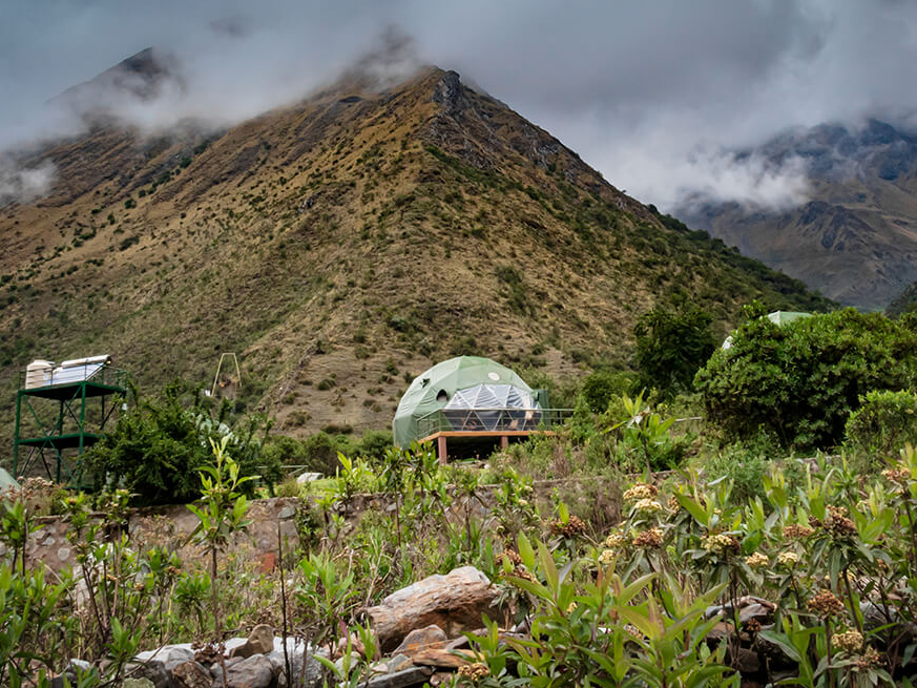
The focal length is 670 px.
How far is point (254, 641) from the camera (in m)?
3.012
